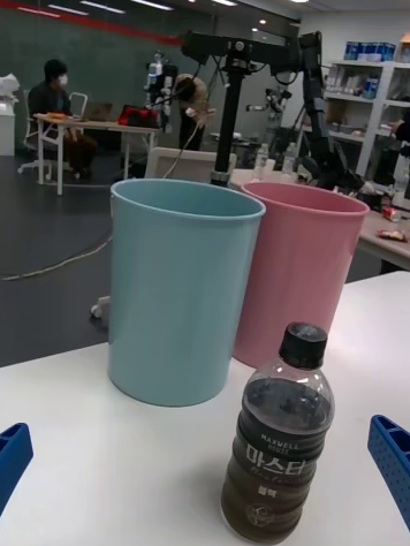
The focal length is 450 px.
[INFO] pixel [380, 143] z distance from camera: 7058 millimeters
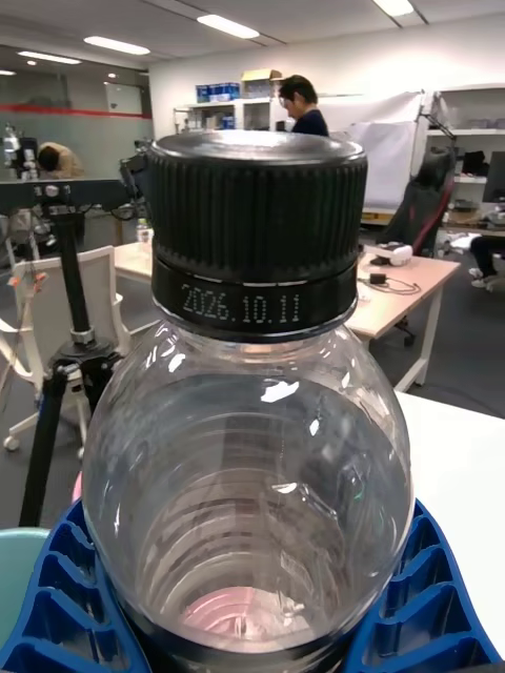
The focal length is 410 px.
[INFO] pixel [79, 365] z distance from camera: 772 millimeters
